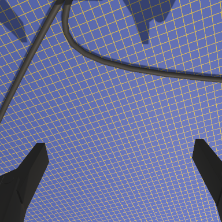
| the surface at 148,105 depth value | 8.3 inches |
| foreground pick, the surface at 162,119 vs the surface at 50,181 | The surface at 162,119 |
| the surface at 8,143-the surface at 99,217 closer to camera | The surface at 8,143 |
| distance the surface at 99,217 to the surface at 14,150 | 6.4 inches |
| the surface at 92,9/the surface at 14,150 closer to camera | The surface at 92,9 |
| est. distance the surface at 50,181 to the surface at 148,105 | 6.7 inches |
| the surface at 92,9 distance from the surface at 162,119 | 5.1 inches |
